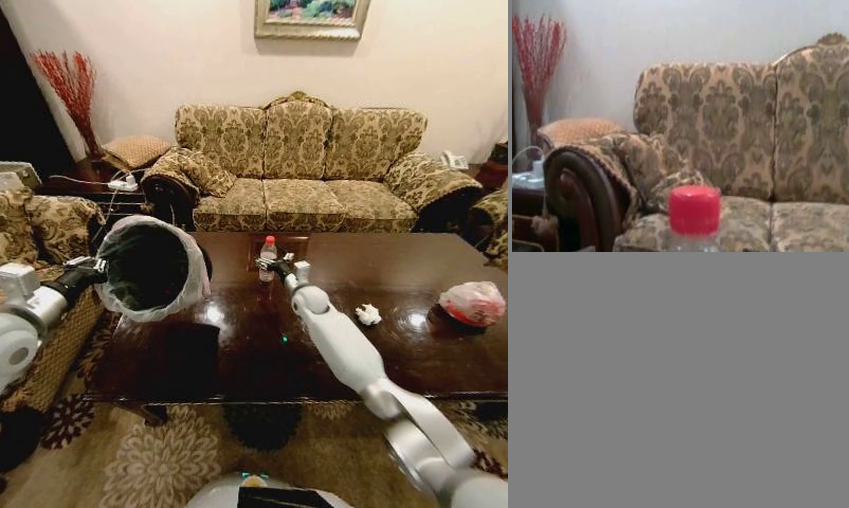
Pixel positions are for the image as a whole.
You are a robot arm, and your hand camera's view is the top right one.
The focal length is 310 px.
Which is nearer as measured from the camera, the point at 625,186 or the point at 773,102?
the point at 625,186

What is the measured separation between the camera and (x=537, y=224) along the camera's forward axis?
1150mm

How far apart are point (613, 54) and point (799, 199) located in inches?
52.55

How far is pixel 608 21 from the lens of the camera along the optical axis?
2.066m

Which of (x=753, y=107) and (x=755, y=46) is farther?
(x=755, y=46)

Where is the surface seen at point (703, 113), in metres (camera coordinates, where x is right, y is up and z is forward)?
(0.109, 0.046, 1.566)

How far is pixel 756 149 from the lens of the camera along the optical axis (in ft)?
4.868

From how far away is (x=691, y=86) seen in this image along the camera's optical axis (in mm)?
1610

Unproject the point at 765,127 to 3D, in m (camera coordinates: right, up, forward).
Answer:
(0.396, -0.008, 1.499)

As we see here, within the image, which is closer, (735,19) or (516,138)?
(735,19)

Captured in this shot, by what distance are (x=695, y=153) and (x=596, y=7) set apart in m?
1.112

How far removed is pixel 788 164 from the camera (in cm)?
143.4

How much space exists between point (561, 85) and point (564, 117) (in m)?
0.181

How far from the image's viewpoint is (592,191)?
3.581 feet

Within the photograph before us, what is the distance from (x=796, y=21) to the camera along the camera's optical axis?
1766 millimetres

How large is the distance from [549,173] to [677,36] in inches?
42.87

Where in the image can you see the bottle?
(693, 249)

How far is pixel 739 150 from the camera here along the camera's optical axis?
4.910 ft
